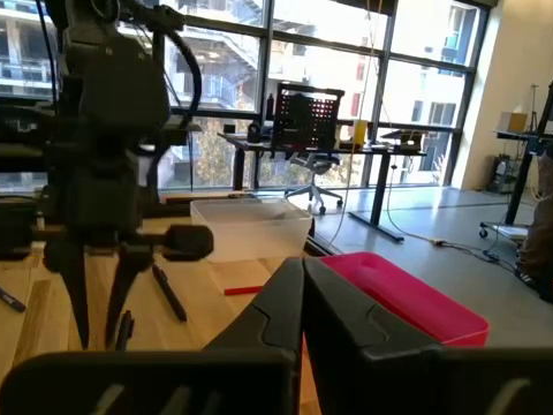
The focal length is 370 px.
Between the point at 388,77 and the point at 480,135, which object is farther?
the point at 480,135

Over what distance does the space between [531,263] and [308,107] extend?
1819 mm

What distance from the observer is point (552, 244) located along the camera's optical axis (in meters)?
2.389

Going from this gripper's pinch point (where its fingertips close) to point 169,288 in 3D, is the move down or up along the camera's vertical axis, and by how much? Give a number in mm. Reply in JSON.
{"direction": "down", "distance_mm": 85}

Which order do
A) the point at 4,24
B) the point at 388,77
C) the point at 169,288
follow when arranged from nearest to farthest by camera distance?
the point at 169,288
the point at 4,24
the point at 388,77

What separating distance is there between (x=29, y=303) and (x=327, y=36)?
3847 millimetres

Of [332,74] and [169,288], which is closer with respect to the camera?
[169,288]

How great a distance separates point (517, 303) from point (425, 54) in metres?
3.023

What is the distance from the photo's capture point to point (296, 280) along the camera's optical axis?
0.087 m

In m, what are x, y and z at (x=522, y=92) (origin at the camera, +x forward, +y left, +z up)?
(4.593, -3.018, 1.407)

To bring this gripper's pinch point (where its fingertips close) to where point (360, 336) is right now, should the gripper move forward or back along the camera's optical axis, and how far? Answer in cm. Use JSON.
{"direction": "back", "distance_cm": 4.6}

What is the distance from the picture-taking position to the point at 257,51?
11.524ft

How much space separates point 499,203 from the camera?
15.801ft

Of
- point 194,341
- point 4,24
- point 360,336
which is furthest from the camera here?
point 4,24

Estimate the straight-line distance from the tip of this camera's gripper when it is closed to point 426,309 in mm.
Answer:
355

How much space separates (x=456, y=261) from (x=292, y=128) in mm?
1621

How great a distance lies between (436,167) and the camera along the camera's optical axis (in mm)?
4823

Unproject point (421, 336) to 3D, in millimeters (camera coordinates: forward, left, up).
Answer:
(64, -25, -22)

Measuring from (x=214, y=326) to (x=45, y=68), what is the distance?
10.446 feet

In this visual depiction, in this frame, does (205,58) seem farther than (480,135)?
No

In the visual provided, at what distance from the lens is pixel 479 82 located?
4.470 m

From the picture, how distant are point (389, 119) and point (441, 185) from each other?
4.426 ft

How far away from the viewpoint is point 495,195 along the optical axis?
5.073 meters

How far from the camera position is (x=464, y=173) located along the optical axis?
4.721 metres

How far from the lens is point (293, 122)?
2491 mm

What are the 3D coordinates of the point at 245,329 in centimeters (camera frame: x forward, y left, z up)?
(6.4, 0.5, -2.1)

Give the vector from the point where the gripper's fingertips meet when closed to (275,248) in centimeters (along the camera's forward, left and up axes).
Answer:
(49.9, 1.0, -4.8)
